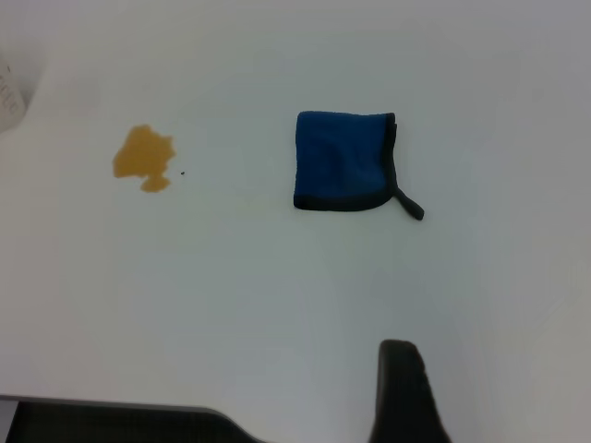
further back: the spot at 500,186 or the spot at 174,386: the spot at 500,186
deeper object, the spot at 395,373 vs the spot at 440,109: the spot at 440,109
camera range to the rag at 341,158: 582 mm
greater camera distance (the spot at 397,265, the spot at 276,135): the spot at 276,135
